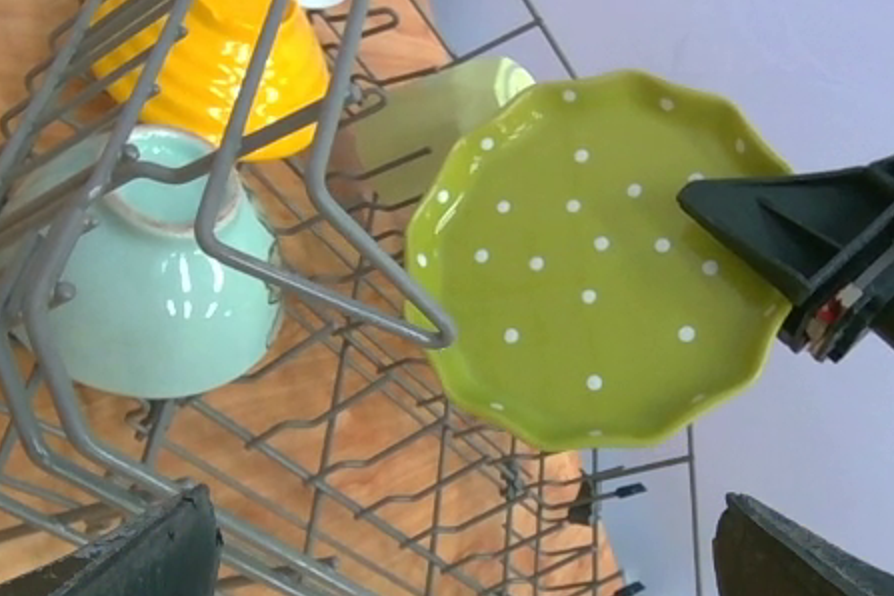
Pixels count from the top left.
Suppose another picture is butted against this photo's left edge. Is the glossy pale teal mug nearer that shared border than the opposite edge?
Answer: yes
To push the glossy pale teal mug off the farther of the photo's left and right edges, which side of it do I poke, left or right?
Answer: left
